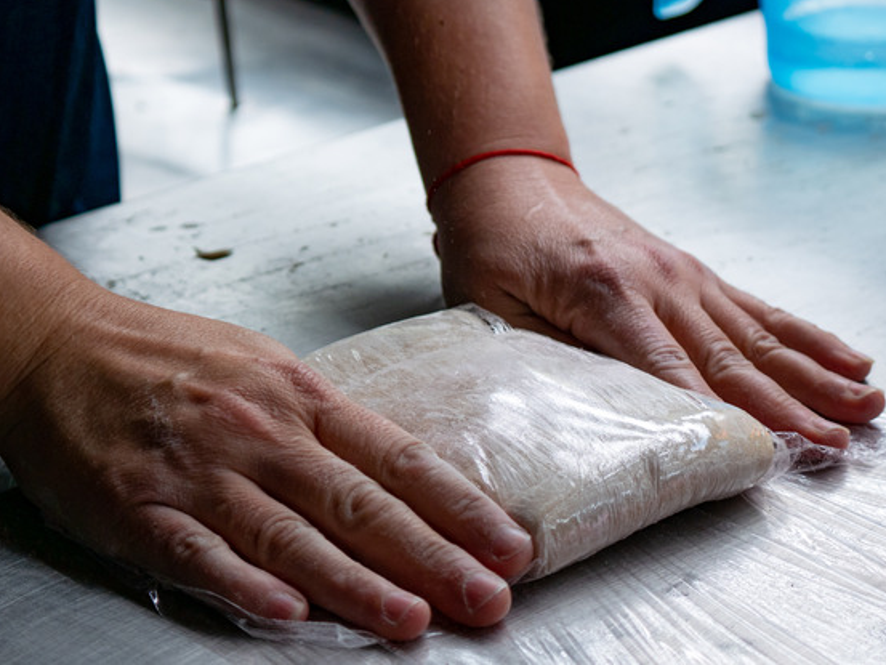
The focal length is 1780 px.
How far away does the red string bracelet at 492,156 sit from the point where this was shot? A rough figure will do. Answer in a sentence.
The red string bracelet at 492,156 sits about 70 cm away.
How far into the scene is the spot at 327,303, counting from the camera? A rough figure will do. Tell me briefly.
Maybe 71 cm.
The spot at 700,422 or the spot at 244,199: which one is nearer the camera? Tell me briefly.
Going with the spot at 700,422.
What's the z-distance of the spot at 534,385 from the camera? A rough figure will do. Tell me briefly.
58 cm.
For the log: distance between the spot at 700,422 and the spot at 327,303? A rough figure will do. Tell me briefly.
20 cm
